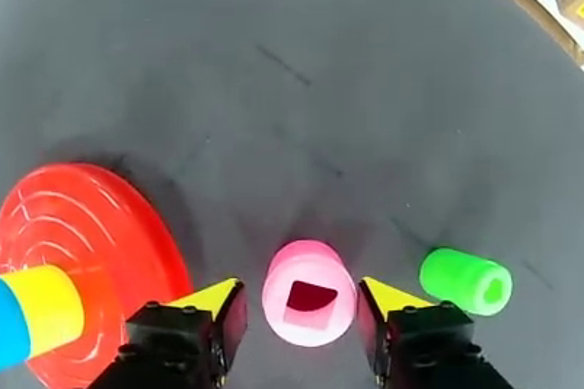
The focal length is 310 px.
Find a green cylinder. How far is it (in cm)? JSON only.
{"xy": [465, 283], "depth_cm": 11.4}
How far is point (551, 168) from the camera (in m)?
0.169
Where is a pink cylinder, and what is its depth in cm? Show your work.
Pixel: (306, 292)
Edge pixels: (262, 293), (356, 293)
Size in pixels = 356 - 262 = 94 px
Real size ≈ 3.4 cm
Depth = focal length × real size / size in pixels = 310 × 3.4 / 94 = 11.2 cm
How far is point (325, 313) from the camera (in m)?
0.104
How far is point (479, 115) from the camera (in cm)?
17.1
